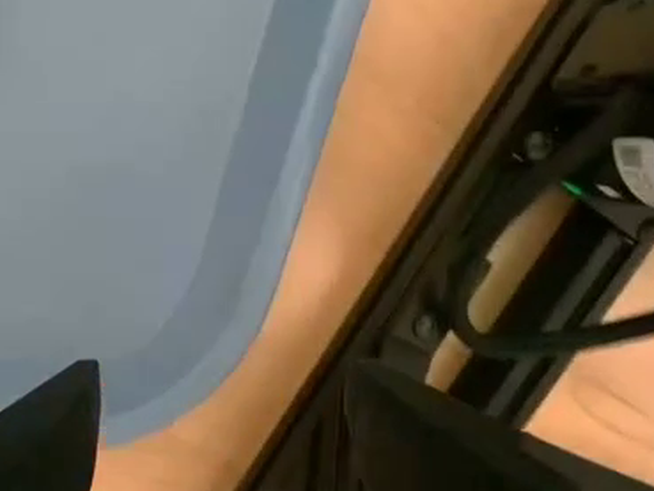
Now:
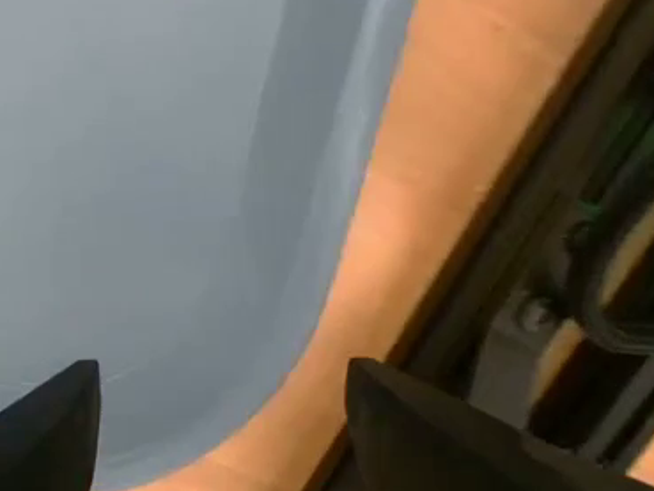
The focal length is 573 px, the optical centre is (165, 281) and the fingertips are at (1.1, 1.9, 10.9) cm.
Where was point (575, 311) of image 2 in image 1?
[454, 322]
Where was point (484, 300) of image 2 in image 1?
[391, 312]
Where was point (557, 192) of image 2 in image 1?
[445, 229]
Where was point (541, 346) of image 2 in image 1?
[431, 351]
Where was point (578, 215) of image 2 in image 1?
[457, 247]
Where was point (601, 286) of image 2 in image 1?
[472, 303]
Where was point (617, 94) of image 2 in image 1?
[488, 165]
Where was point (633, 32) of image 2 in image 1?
[498, 122]
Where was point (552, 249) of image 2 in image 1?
[439, 272]
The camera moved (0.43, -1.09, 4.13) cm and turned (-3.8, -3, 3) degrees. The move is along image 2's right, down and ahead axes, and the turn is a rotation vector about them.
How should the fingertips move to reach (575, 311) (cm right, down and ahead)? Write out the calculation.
Match in image 1: (454, 322)
Lens distortion: small
With the camera's turn undone = (454, 322) rotated by (3.8, 3, -3) degrees = (493, 268)
Shift in x = 493 - 575 = -82 px
Pixels from centre = 493 - 165 = 328 px
Depth = (focal length · move right - pixels from centre · move ahead) / shift = (573 · 0.43 - 328 · 4.13) / (-82) = (246.39 - 1354.64) / (-82) = -1108.25 / (-82) = 13.5 cm
Right of the camera = (x - centre x) · depth / focal length = (575 - 165) · 13.5 / 573 = 9.7 cm
Down from the camera = (y - centre y) · depth / focal length = (311 - 281) · 13.5 / 573 = 0.7 cm
From the fingertips = (right, down, depth) - fingertips = (9.7, 0.7, 13.5) - (1.1, 1.9, 10.9) = (8.6, -1.2, 2.6) cm
If I closed now, would that point be between the fingertips? no
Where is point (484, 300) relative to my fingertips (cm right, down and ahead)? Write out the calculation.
Match in image 1: (391, 312)
Lens distortion: small
With the camera's turn undone = (391, 312) rotated by (3.8, 3, -3) degrees = (427, 261)
Shift in x = 427 - 484 = -57 px
Pixels from centre = 427 - 165 = 262 px
Depth = (focal length · move right - pixels from centre · move ahead) / shift = (573 · 0.43 - 262 · 4.13) / (-57) = (246.39 - 1082.06) / (-57) = -835.67 / (-57) = 14.7 cm
Right of the camera = (x - centre x) · depth / focal length = (484 - 165) · 14.7 / 573 = 8.2 cm
Down from the camera = (y - centre y) · depth / focal length = (300 - 281) · 14.7 / 573 = 0.5 cm
From the fingertips = (right, down, depth) - fingertips = (8.2, 0.5, 14.7) - (1.1, 1.9, 10.9) = (7.1, -1.4, 3.8) cm
If I closed now, would that point be between the fingertips? no
